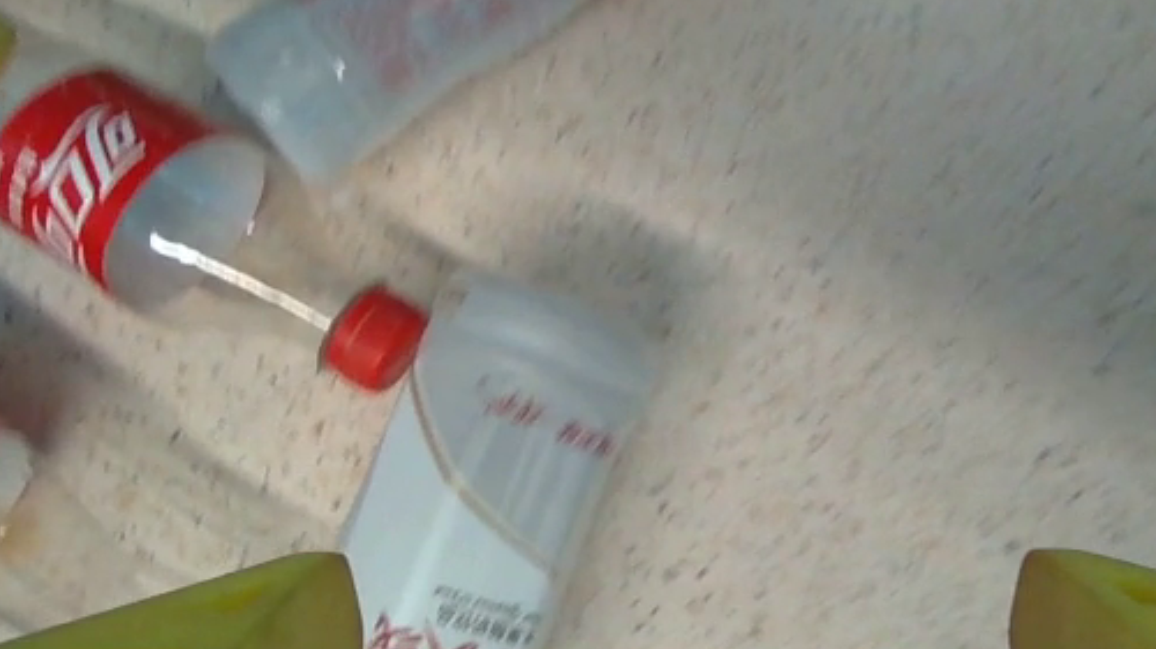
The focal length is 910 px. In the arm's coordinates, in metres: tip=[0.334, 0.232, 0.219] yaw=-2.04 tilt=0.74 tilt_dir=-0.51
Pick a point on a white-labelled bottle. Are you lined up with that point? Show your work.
White-labelled bottle: pixel (331, 68)
Where the gripper would land if lowered straight down: (663, 550)
Gap right in the image ≈ -0.097 m
Gap up in the image ≈ 0.137 m
Image right, in the arm's axes = (cos(yaw), sin(yaw)) = (cos(-2.04), sin(-2.04)) = (-0.452, -0.892)
Image up, in the arm's axes = (-sin(yaw), cos(yaw)) = (0.892, -0.452)
Move = gap right × image right + gap up × image up = -0.097 × (-0.452, -0.892) + 0.137 × (0.892, -0.452) = (0.166, 0.025) m
New position = tip + move = (0.334, 0.232) + (0.166, 0.025) = (0.500, 0.257) m
Distance to move = √(0.166² + 0.025²) = 0.168 m
Lined up (within 0.02 m)? 0.168 ≥ 0.02, so no
